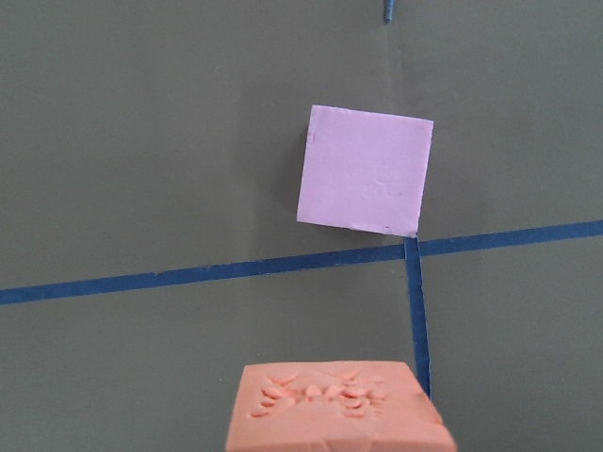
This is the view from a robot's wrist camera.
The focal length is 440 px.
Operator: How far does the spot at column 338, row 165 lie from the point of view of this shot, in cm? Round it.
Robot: The distance from the camera to the spot at column 338, row 165 comes out to 22 centimeters.
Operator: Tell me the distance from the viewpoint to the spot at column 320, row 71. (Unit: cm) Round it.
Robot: The spot at column 320, row 71 is at a depth of 28 centimeters.
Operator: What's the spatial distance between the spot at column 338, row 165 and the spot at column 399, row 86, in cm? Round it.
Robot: Measured in 3D, the distance from the spot at column 338, row 165 to the spot at column 399, row 86 is 9 centimeters.
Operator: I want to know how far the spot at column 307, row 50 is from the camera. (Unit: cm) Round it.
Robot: The estimated depth of the spot at column 307, row 50 from the camera is 28 centimeters.
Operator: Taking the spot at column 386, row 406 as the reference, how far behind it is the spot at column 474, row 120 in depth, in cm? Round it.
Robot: With the spot at column 386, row 406 set to zero depth, the spot at column 474, row 120 sits at 15 centimeters.
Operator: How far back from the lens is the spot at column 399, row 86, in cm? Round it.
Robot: From the look of it, the spot at column 399, row 86 is 28 centimeters from the camera.
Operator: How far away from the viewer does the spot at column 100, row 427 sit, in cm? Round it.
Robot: The distance between the lens and the spot at column 100, row 427 is 29 centimeters.
